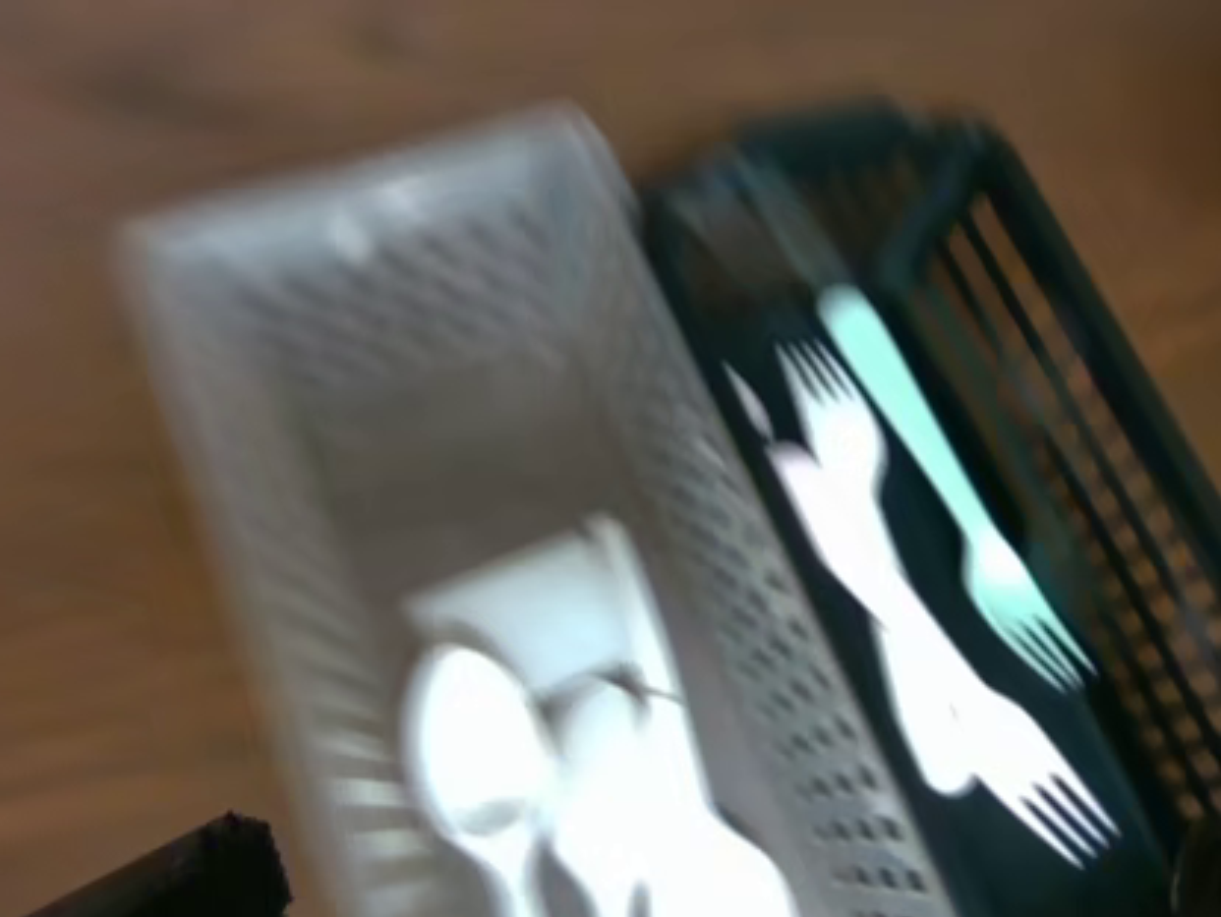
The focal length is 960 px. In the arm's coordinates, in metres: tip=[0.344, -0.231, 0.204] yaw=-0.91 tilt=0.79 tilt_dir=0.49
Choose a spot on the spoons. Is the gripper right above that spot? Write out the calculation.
Spoons: pixel (603, 803)
Where the gripper would land: (596, 856)
Gap right in the picture ~ 0.001 m
Gap up in the picture ~ 0.016 m
Picture right, in the arm's axes = (cos(yaw), sin(yaw)) = (cos(-0.91), sin(-0.91)) = (0.614, -0.790)
Picture up, in the arm's axes = (-sin(yaw), cos(yaw)) = (0.790, 0.614)
Move = gap right * picture right + gap up * picture up = 0.001 * (0.614, -0.790) + 0.016 * (0.790, 0.614) = (0.013, 0.009) m
New position = tip + move = (0.344, -0.231) + (0.013, 0.009) = (0.357, -0.222) m
Distance to move = sqrt(0.013**2 + 0.009**2) = 0.016 m
Lined up (within 0.02 m)? 0.016 < 0.02, so yes
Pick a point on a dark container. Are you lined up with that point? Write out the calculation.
Dark container: pixel (1157, 591)
Where the gripper would land: (596, 856)
Gap right in the picture ~ 0.162 m
Gap up in the picture ~ 0.078 m
Picture right, in the arm's axes = (cos(yaw), sin(yaw)) = (cos(-0.91), sin(-0.91)) = (0.614, -0.790)
Picture up, in the arm's axes = (-sin(yaw), cos(yaw)) = (0.790, 0.614)
Move = gap right * picture right + gap up * picture up = 0.162 * (0.614, -0.790) + 0.078 * (0.790, 0.614) = (0.161, -0.080) m
New position = tip + move = (0.344, -0.231) + (0.161, -0.080) = (0.505, -0.311) m
Distance to move = sqrt(0.161**2 + (-0.080)**2) = 0.180 m
Lined up (within 0.02 m)? 0.180 >= 0.02, so no
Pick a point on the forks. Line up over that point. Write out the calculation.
Forks: pixel (954, 664)
Where the gripper would land: (596, 856)
Gap right in the picture ~ 0.112 m
Gap up in the picture ~ 0.061 m
Picture right, in the arm's axes = (cos(yaw), sin(yaw)) = (cos(-0.91), sin(-0.91)) = (0.614, -0.790)
Picture up, in the arm's axes = (-sin(yaw), cos(yaw)) = (0.790, 0.614)
Move = gap right * picture right + gap up * picture up = 0.112 * (0.614, -0.790) + 0.061 * (0.790, 0.614) = (0.117, -0.051) m
New position = tip + move = (0.344, -0.231) + (0.117, -0.051) = (0.461, -0.282) m
Distance to move = sqrt(0.117**2 + (-0.051)**2) = 0.128 m
Lined up before moving (within 0.02 m)? 0.128 >= 0.02, so no
